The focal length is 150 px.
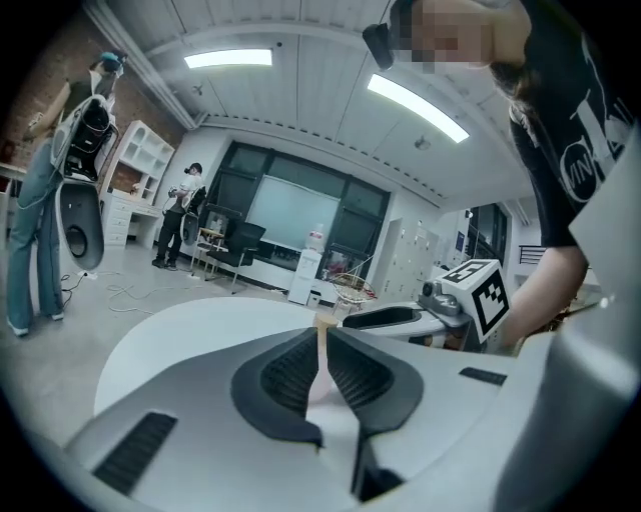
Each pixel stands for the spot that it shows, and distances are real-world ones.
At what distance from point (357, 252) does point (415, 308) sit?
2.849 metres

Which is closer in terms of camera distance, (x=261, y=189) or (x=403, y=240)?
(x=403, y=240)

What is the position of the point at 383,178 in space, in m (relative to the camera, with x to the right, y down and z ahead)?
(1.197, -1.490, 2.601)

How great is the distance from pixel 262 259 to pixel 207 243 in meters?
1.067

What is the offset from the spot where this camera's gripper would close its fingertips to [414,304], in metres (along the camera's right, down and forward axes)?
(0.130, 0.018, 0.087)

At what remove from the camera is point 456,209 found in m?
2.385

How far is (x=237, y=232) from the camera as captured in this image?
82.64 inches

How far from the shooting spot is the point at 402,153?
2035 millimetres

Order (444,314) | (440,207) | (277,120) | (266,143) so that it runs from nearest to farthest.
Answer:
(444,314) < (277,120) < (266,143) < (440,207)

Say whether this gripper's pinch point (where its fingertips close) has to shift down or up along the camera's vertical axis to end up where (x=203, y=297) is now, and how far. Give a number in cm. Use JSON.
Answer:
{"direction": "down", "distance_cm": 39.9}

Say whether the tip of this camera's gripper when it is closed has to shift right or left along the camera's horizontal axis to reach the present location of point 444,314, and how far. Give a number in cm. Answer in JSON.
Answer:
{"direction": "right", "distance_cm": 12.9}

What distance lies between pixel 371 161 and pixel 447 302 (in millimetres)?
3056

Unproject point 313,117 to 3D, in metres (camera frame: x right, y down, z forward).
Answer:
(-0.103, -2.163, 1.870)

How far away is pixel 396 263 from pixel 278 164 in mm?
2853

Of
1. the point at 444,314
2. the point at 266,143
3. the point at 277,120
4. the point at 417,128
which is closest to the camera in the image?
the point at 444,314

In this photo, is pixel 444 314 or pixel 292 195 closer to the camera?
pixel 444 314

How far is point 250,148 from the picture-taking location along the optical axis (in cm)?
259.4

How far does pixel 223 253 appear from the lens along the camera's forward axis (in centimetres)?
188.4

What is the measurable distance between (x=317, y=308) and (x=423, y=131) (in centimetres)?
300.2

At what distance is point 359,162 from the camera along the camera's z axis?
8.006 feet

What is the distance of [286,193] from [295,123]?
4.177 feet

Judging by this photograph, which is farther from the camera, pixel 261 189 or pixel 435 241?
pixel 261 189

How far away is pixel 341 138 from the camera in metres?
2.199

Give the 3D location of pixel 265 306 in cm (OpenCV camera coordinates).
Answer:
(-14.4, 13.4, 37.6)

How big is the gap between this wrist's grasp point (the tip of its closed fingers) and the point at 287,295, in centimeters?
244.4

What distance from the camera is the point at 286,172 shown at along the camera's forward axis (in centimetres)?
273.5

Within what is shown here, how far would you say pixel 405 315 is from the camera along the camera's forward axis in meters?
0.186
